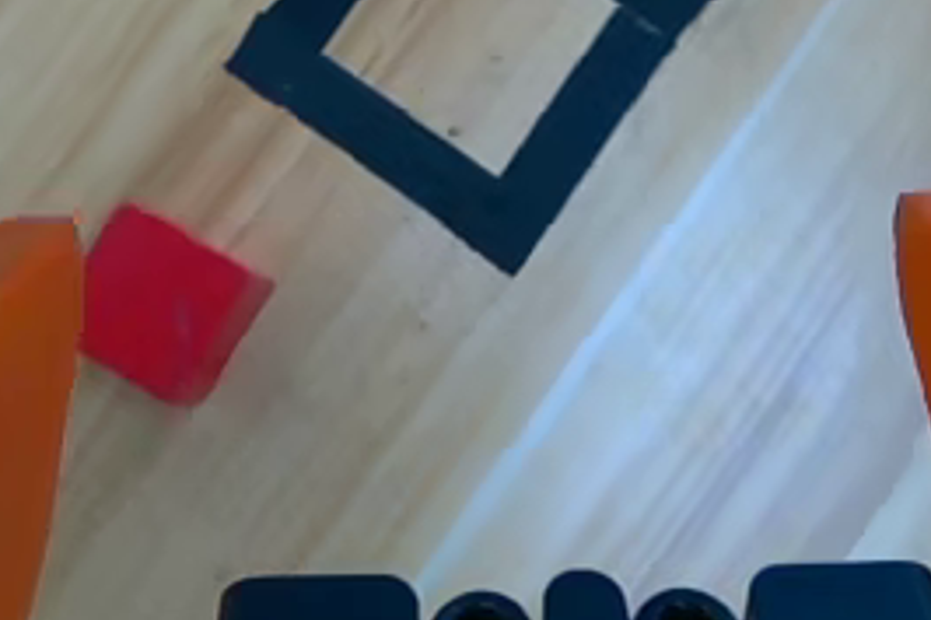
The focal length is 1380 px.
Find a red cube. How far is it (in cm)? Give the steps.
Pixel: (173, 306)
Endpoints: (122, 372), (196, 242)
Span in pixels = √((196 - 122)² + (372 - 242)²) = 150 px
Actual span ≈ 3.8 cm
Depth = focal length · actual span / span in pixels = 1380 · 3.8 / 150 = 35.0 cm
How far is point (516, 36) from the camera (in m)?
0.40
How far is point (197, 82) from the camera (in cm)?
39.9
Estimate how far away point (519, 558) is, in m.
0.38
